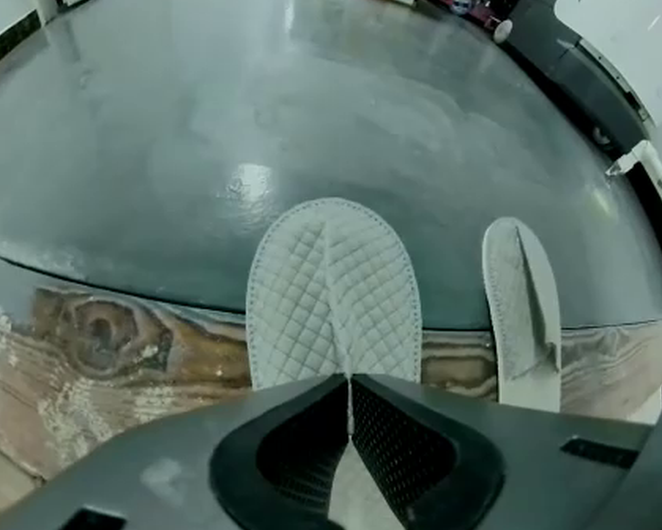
### Is the camera more than 9.1 centimeters away from pixel (456,209)?
yes

### Say which is more distant from the camera: pixel (215,371) or pixel (508,311).
pixel (508,311)

### Depth reading at pixel (148,267) (centimetres)?
about 15.4 centimeters

### How far from the camera would you say pixel (191,399) is (centimetres)?
about 13.0 centimeters

### Using depth, how far is pixel (148,267) from pixel (456,209) (centimetres)?
about 28.2 centimeters

### Distance of pixel (437,213) relative to pixel (215,371) (centimetres)?
about 22.9 centimeters

